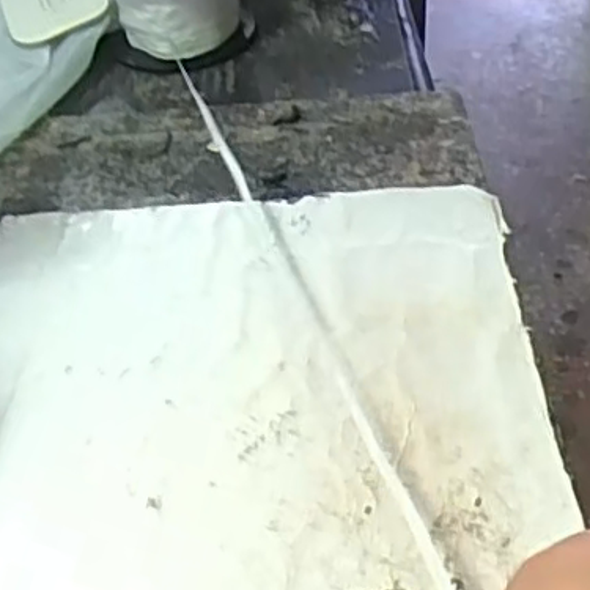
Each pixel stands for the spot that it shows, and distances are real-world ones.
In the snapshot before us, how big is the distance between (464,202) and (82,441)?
21.0cm

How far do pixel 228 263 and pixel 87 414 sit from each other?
100 millimetres

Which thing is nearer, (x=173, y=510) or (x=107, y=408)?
(x=173, y=510)

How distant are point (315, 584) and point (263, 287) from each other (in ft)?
0.47

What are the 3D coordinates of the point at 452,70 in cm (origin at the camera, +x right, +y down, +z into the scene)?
(34.9, -49.9, 194.3)

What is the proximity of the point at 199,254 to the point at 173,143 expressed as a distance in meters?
0.09

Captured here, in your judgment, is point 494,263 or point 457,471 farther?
point 494,263

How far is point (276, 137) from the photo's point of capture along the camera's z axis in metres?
0.47

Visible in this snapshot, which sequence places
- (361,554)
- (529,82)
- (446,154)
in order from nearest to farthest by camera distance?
1. (361,554)
2. (446,154)
3. (529,82)

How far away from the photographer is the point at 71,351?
37.3 cm

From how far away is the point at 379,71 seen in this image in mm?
526

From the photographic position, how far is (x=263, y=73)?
536 mm

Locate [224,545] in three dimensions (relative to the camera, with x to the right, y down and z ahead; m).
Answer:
(-0.024, 0.085, 0.306)

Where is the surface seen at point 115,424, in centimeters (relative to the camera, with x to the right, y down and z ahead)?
(-6.9, 5.0, 34.5)

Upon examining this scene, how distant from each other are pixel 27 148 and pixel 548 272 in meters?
1.11

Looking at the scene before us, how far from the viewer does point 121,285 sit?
405 millimetres

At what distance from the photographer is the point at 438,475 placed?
1.046ft

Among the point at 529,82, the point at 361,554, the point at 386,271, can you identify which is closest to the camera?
the point at 361,554

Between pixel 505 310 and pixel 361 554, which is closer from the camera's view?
pixel 361 554

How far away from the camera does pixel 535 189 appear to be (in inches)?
63.27

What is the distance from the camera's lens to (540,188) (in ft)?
5.29

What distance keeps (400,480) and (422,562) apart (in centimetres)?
3.2

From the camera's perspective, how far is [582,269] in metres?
1.45
